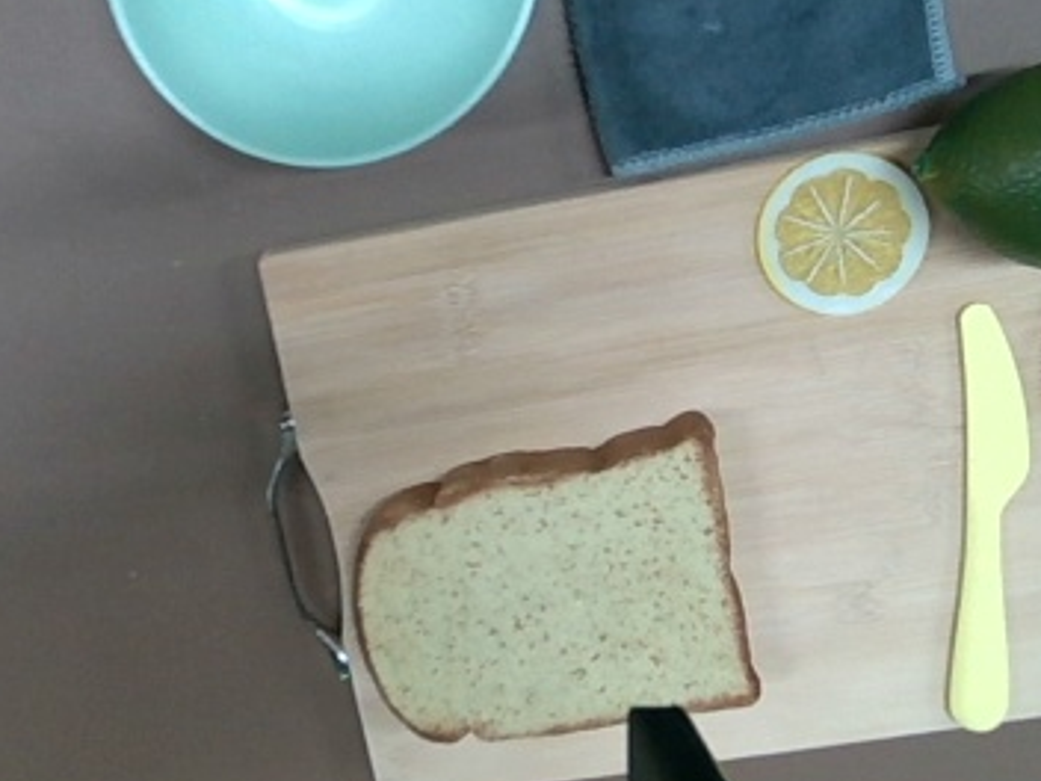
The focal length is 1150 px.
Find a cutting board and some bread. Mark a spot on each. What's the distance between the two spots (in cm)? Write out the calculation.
Cutting board: pixel (604, 312), depth ≈ 41.7 cm
Bread: pixel (545, 593), depth ≈ 43.1 cm
Gap in the image plane ≈ 10.8 cm
Depth gap = 43.1 − 41.7 = 1.4 cm
Total distance = √(gap in the image plane² + depth gap²) = √(10.8² + 1.4²) = 10.9 cm
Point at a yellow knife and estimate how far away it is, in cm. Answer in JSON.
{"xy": [992, 380], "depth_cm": 41.3}
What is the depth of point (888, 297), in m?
0.406
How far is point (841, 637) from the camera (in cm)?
44.5
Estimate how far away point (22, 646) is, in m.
0.474
